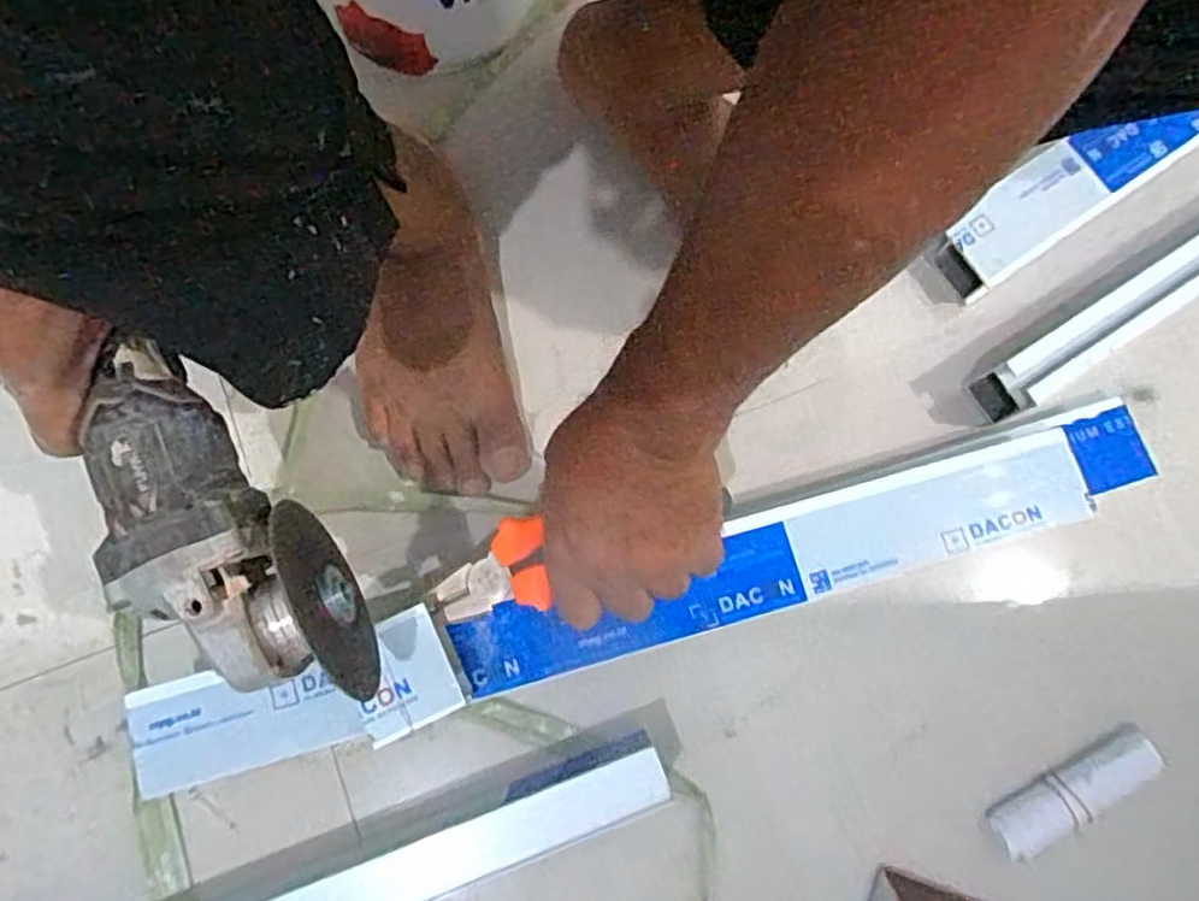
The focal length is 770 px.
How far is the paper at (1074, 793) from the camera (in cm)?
49.6
